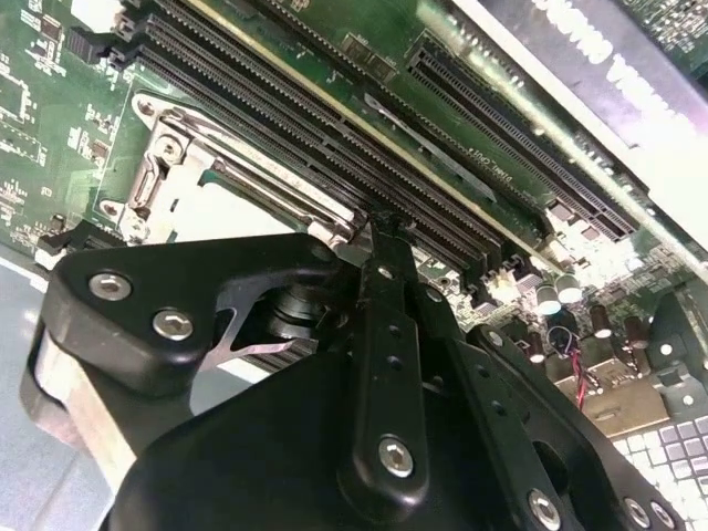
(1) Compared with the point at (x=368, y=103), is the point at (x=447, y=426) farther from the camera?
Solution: No.
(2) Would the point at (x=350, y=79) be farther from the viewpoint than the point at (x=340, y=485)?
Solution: Yes.
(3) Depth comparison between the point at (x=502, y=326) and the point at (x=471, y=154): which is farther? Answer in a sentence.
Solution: Of the two, the point at (x=502, y=326) and the point at (x=471, y=154), the farther is the point at (x=502, y=326).
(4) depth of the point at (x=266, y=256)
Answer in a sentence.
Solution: From where the picture was taken, the point at (x=266, y=256) is about 101 millimetres away.
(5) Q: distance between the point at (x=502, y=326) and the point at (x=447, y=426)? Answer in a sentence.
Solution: From the point at (x=502, y=326) to the point at (x=447, y=426) it is 117 millimetres.
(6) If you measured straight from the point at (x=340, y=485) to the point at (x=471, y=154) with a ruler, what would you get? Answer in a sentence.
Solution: The real-world distance between the point at (x=340, y=485) and the point at (x=471, y=154) is approximately 109 millimetres.
